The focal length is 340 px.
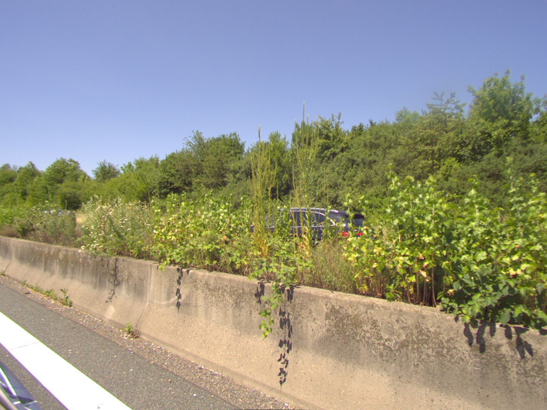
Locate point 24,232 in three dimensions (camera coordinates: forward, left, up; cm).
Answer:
(855, 626, -67)

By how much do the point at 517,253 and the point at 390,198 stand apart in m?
23.7

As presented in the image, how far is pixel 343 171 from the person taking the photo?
96.8ft

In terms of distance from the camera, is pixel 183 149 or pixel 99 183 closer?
pixel 183 149

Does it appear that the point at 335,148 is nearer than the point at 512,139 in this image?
No

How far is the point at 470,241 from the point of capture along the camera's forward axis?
2.05 metres

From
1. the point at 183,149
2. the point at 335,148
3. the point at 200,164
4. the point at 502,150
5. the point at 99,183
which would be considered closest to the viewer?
the point at 502,150

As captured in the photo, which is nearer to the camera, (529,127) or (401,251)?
(401,251)

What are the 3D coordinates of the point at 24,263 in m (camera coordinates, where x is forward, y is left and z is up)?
(7.16, 5.23, -1.21)

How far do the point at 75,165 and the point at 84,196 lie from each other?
71.4 feet

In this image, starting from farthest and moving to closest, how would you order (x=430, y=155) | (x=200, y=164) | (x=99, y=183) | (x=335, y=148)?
1. (x=99, y=183)
2. (x=200, y=164)
3. (x=335, y=148)
4. (x=430, y=155)

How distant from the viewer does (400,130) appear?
30.7m

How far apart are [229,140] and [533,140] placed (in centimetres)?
3210

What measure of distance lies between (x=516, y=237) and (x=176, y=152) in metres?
46.2

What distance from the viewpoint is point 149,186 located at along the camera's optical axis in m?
49.0

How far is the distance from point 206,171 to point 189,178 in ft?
17.9

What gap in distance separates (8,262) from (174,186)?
122 feet

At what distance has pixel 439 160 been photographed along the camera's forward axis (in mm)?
26958

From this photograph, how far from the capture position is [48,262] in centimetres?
631

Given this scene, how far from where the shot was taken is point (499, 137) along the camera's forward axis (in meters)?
23.1

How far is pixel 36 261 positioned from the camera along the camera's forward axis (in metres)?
6.72

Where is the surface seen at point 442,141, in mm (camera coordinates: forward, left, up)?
(29011, -14387, 5252)

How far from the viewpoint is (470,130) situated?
24711 millimetres
